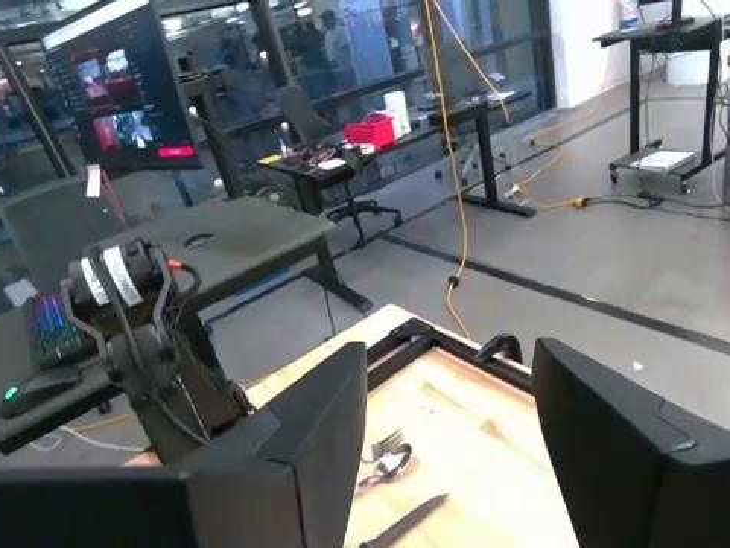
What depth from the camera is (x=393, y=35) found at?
13.456ft

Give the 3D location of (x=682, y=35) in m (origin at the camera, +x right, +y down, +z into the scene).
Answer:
(1.705, -1.283, 2.507)

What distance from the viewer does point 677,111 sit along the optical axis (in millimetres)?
4012

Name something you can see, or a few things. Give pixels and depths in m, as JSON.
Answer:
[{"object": "keyboard", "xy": [50, 329], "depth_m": 1.102}]

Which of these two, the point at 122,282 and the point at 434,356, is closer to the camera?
the point at 122,282

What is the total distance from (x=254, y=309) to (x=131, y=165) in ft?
6.315

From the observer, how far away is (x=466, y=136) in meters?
3.886

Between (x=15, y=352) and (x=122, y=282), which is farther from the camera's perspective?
(x=15, y=352)

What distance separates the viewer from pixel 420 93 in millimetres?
4372

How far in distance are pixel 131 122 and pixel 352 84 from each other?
3.254 meters

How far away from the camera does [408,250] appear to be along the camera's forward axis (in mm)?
3181

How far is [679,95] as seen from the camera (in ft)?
14.468

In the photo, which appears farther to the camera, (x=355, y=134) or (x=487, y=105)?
(x=487, y=105)

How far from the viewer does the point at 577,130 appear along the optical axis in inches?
178.12

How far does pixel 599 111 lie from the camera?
4.813 m

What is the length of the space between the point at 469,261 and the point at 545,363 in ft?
9.290

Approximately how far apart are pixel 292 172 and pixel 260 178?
130.4 centimetres

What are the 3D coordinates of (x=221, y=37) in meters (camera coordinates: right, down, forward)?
(-0.983, -1.627, 3.454)
